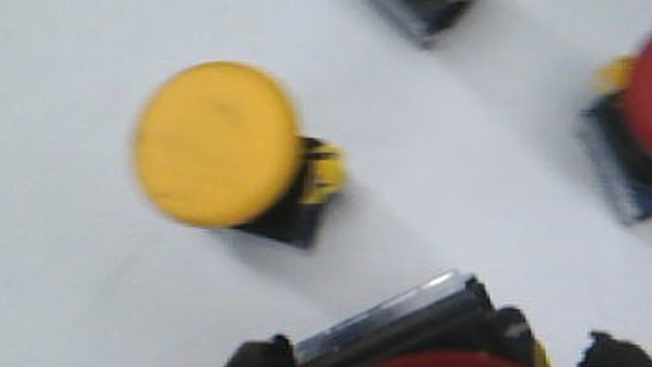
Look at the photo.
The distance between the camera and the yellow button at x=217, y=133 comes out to 8.0 inches.
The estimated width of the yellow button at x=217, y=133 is 1.4 inches.
